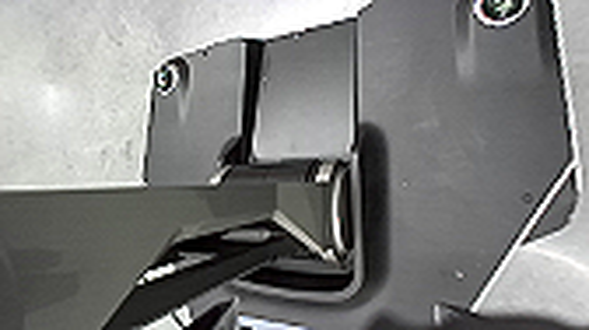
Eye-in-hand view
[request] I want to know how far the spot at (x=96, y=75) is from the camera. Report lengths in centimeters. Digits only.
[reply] 114.1
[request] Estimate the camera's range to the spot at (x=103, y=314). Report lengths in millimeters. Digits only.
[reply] 138
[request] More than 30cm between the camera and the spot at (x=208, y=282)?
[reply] nope
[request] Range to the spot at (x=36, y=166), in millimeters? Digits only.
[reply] 1292
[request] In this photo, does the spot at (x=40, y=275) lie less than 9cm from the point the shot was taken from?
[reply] nope
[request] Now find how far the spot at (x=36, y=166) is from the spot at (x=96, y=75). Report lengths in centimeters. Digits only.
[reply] 49.7
